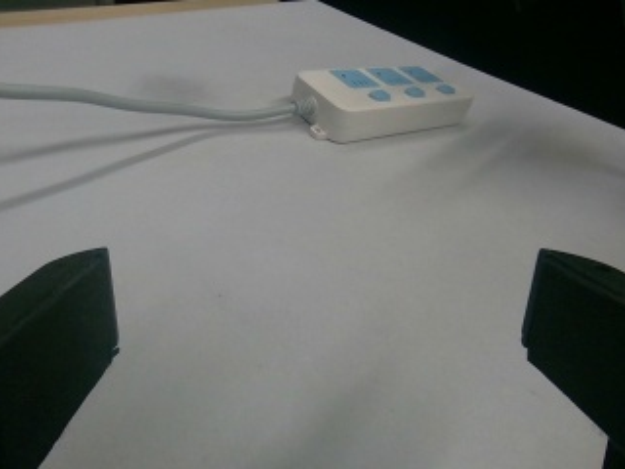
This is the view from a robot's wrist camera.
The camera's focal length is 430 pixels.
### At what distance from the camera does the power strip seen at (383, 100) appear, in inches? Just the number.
13.4

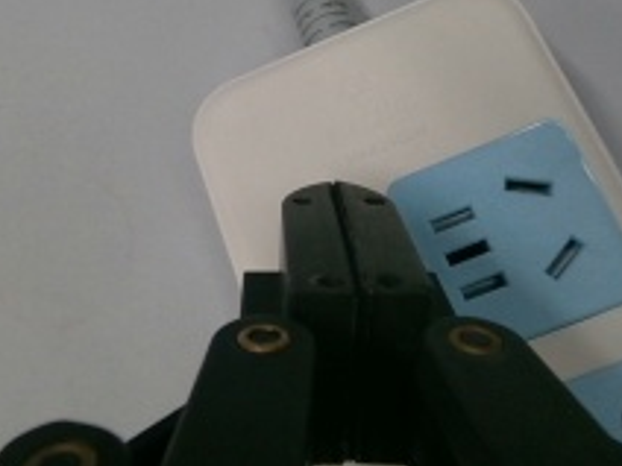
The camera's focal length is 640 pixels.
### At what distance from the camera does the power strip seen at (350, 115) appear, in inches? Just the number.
4.8

